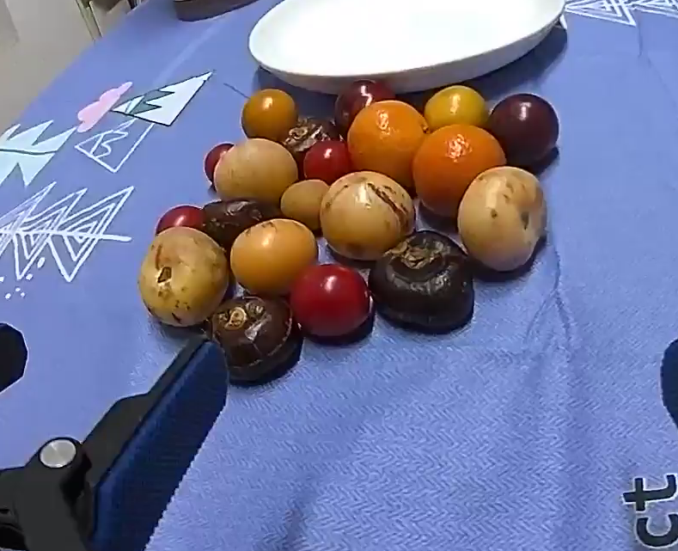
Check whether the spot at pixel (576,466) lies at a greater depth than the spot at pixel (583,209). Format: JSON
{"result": false}

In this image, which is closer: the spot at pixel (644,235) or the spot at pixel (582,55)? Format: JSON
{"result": "spot at pixel (644,235)"}

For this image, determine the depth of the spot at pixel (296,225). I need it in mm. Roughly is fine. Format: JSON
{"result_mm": 239}

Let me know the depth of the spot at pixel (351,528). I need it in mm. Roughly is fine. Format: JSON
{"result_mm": 169}

